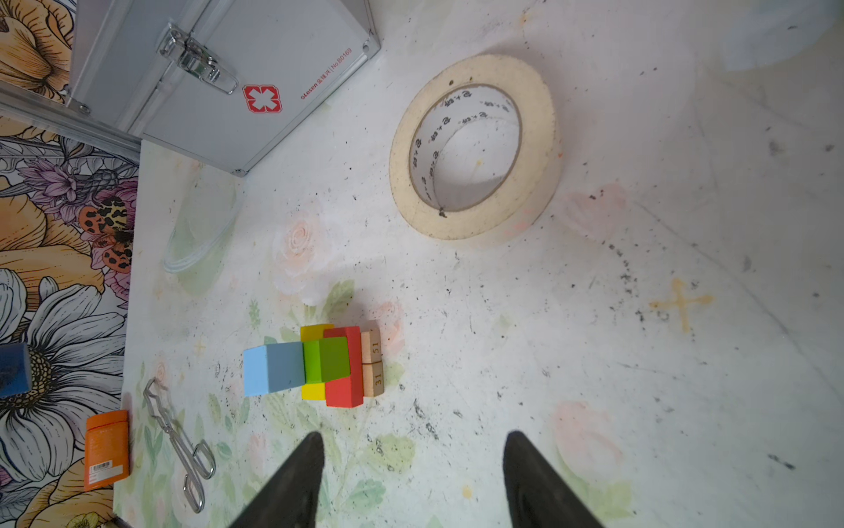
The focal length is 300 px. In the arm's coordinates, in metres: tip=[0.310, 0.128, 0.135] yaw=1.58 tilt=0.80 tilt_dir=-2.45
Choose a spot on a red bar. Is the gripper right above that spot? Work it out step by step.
Red bar: pixel (344, 391)
Going straight down, the gripper lands at: (513, 379)
Offset right in the picture ≈ -0.125 m
Offset up in the picture ≈ -0.016 m
Picture right, in the arm's axes = (cos(yaw), sin(yaw)) = (cos(1.58), sin(1.58)) = (-0.009, 1.000)
Picture up, in the arm's axes = (-sin(yaw), cos(yaw)) = (-1.000, -0.009)
Move = offset right · picture right + offset up · picture up = -0.125 · (-0.009, 1.000) + (-0.016) · (-1.000, -0.009) = (0.017, -0.125) m
Target = tip + move = (0.310, 0.128) + (0.017, -0.125) = (0.327, 0.003) m
Distance to move = √(0.017² + (-0.125)²) = 0.126 m
Lined up (within 0.02 m)? 0.126 ≥ 0.02, so no
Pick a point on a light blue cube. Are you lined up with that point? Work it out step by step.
Light blue cube: pixel (274, 364)
Going straight down, the gripper lands at: (513, 379)
Offset right in the picture ≈ -0.138 m
Offset up in the picture ≈ 0.010 m
Picture right, in the arm's axes = (cos(yaw), sin(yaw)) = (cos(1.58), sin(1.58)) = (-0.009, 1.000)
Picture up, in the arm's axes = (-sin(yaw), cos(yaw)) = (-1.000, -0.009)
Move = offset right · picture right + offset up · picture up = -0.138 · (-0.009, 1.000) + 0.010 · (-1.000, -0.009) = (-0.009, -0.138) m
Target = tip + move = (0.310, 0.128) + (-0.009, -0.138) = (0.301, -0.010) m
Distance to move = √((-0.009)² + (-0.138)²) = 0.138 m
Lined up (within 0.02 m)? 0.138 ≥ 0.02, so no
